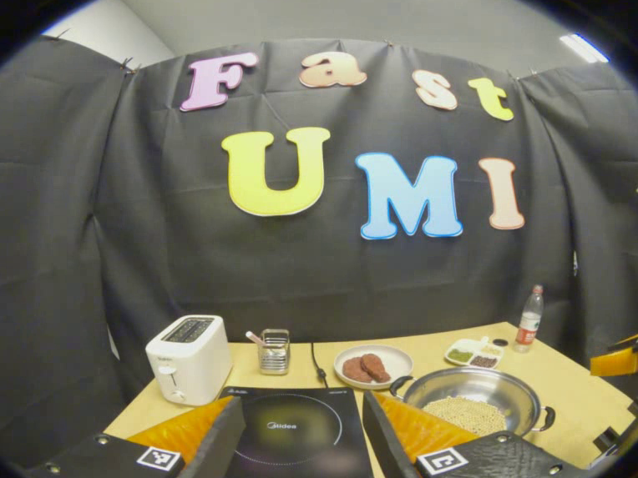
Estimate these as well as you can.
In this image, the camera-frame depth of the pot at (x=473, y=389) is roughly 46.0 cm.
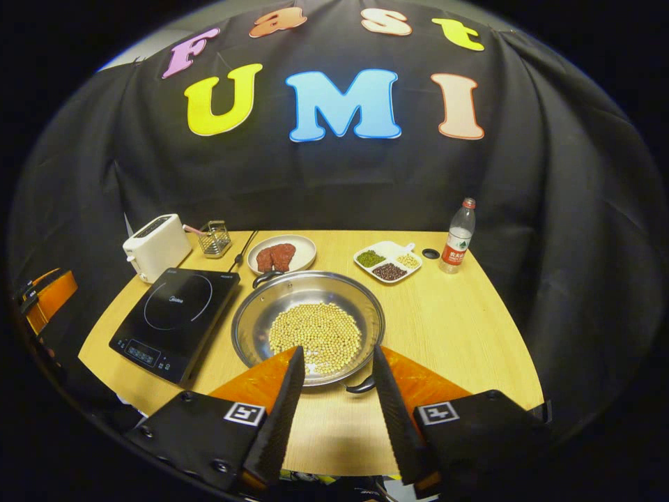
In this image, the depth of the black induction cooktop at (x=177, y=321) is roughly 36.6 cm.
